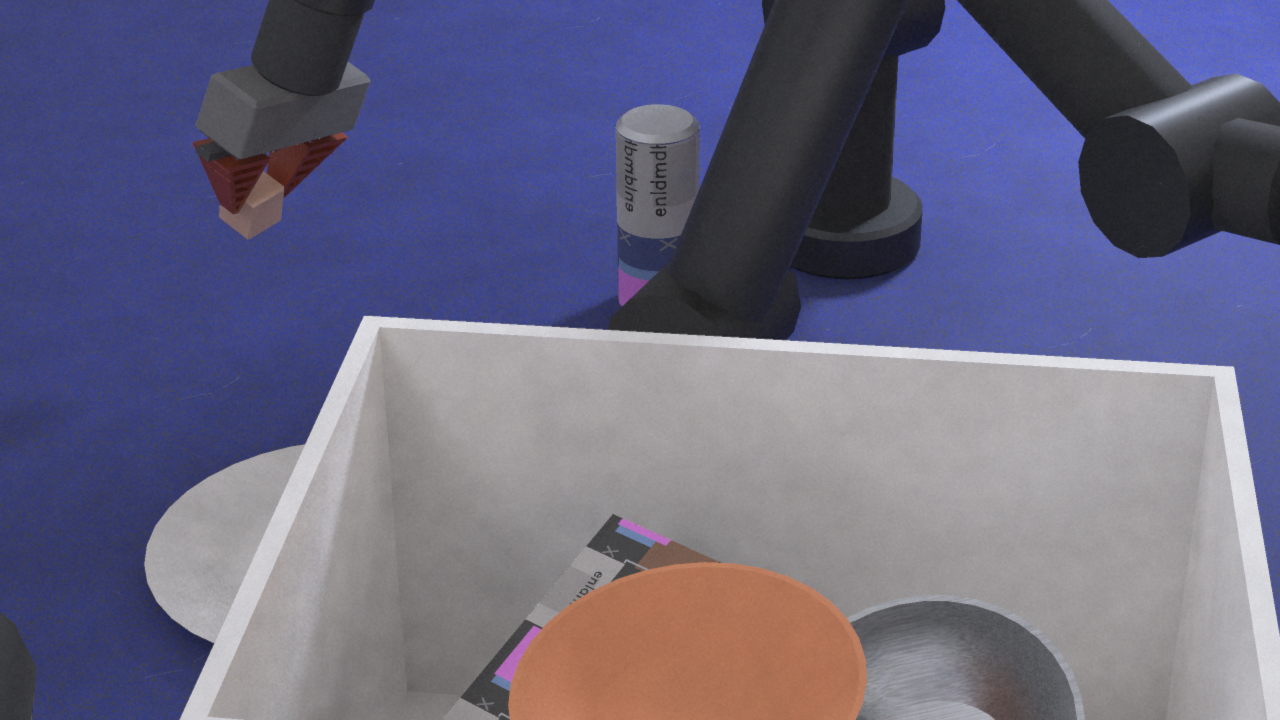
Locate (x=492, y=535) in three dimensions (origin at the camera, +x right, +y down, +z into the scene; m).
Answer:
(-0.072, 0.086, 1.139)

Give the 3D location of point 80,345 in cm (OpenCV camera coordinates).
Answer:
(-36.1, -0.9, 150.3)

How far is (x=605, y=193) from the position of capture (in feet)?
5.51

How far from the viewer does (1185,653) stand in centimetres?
108.4

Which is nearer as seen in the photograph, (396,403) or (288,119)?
(396,403)

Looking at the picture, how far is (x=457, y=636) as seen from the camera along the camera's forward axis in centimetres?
117.5

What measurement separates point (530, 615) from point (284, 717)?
0.13 metres

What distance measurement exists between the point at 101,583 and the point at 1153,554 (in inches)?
22.47

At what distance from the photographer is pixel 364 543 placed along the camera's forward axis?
1081 millimetres

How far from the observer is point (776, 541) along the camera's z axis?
1119 mm

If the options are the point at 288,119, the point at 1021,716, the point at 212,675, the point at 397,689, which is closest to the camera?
the point at 212,675

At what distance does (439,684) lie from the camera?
119.2 centimetres

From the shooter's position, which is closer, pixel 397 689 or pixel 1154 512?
pixel 1154 512

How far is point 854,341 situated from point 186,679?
50.4 cm

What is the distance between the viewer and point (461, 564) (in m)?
1.15

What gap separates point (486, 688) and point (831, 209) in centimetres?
62.9

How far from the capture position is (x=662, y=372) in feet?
3.54

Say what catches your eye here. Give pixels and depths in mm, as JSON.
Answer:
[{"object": "block", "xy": [257, 208], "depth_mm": 1432}]
